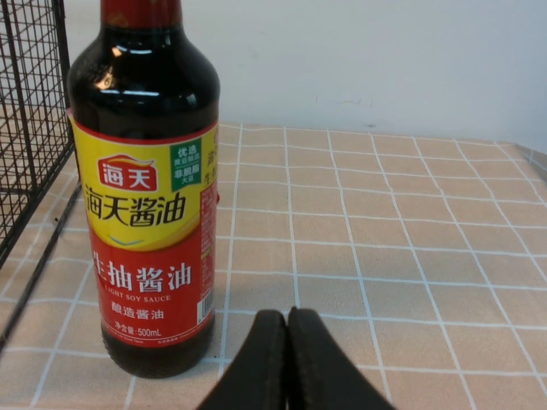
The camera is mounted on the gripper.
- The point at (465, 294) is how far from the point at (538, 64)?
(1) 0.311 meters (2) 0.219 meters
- (1)
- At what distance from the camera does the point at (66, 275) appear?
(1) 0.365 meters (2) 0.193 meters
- (1)
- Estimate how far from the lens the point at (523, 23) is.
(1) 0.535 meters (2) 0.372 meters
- (1)
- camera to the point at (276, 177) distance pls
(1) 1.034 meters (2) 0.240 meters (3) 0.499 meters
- (3)
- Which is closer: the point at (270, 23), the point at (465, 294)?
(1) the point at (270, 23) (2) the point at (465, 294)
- (2)
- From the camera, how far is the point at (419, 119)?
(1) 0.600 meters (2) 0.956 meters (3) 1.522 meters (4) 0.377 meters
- (1)
